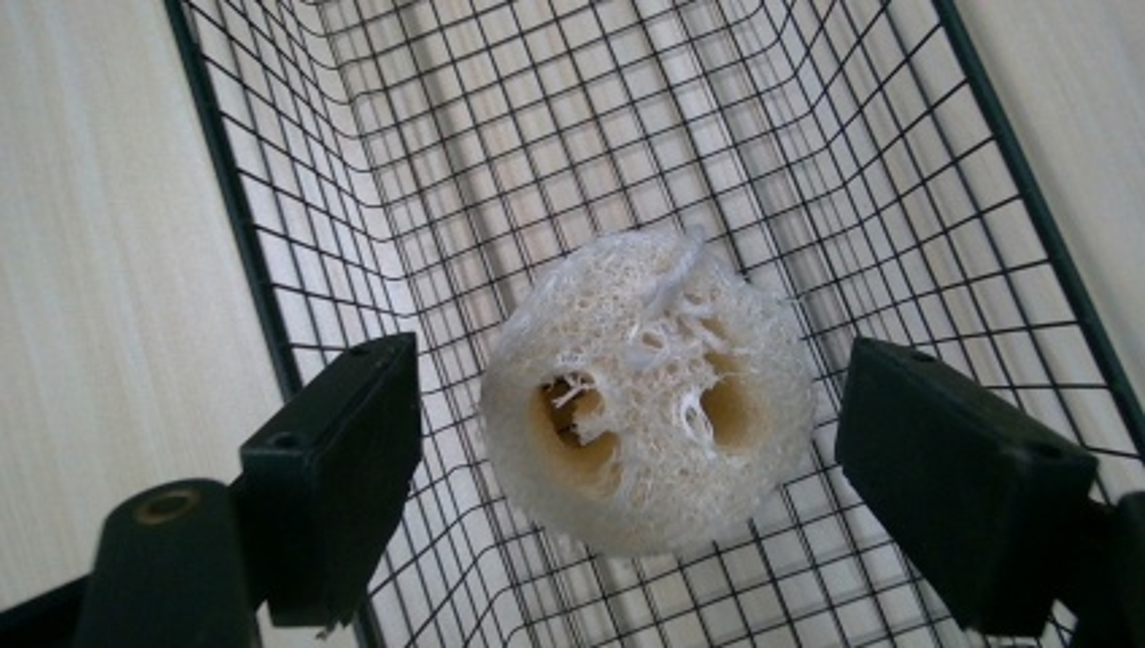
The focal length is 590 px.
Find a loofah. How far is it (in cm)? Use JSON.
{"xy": [649, 392], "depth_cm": 10.6}
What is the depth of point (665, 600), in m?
0.181
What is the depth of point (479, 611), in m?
0.187
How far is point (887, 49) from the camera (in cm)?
18.4
